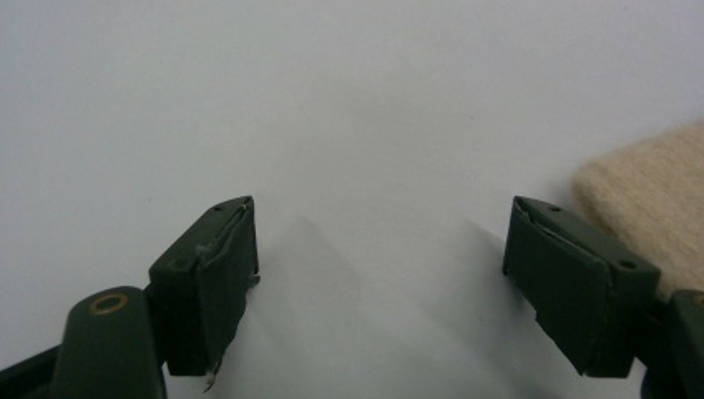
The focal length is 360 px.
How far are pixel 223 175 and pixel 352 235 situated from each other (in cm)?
4.8

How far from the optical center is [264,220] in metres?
0.113

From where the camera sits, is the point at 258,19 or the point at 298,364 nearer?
the point at 298,364

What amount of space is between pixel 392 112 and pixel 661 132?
0.098 m

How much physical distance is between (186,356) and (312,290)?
0.141ft

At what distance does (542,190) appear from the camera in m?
0.118

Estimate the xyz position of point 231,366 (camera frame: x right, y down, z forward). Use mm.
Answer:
(-31, 44, 93)

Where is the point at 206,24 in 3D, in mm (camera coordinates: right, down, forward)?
(-64, -78, 160)

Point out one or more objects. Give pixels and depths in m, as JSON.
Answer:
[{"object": "beige cuff", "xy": [656, 200], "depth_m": 0.093}]

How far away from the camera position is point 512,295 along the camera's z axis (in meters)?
0.102

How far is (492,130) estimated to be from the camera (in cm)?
13.0

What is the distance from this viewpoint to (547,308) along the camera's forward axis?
2.93 inches

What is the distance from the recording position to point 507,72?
5.69 inches

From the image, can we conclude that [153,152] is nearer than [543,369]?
No

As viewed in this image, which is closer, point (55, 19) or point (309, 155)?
point (309, 155)

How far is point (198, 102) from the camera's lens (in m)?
0.137

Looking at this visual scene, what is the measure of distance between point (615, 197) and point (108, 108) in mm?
170

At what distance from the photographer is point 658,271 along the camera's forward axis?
0.058m
